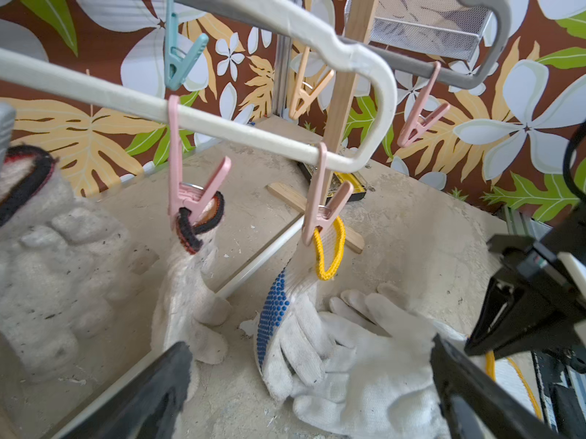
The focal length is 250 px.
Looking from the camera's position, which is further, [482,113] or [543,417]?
[482,113]

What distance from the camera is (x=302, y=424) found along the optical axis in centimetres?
26.1

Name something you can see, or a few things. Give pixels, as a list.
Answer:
- white hanger [117, 99]
- grey hanger [444, 73]

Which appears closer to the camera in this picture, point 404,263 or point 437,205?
point 404,263

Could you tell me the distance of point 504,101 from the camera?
0.52 metres

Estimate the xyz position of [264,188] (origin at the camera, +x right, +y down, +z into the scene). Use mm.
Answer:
(-56, -60, 517)

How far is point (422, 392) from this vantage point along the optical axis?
223 millimetres

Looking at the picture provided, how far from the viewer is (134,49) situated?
1.364ft

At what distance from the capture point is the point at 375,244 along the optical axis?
0.46 meters

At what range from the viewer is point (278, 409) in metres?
0.27

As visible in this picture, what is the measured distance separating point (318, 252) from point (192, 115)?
0.11 metres

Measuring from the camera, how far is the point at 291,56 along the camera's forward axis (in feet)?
2.40

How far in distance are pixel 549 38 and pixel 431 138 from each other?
0.27m

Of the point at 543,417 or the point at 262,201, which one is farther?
the point at 262,201

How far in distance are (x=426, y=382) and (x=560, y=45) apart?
0.64 meters

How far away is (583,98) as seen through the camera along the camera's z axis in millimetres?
443

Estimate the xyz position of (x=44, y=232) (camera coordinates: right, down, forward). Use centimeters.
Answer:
(-15.4, 0.8, 16.8)

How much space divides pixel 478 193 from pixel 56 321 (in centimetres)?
83.9
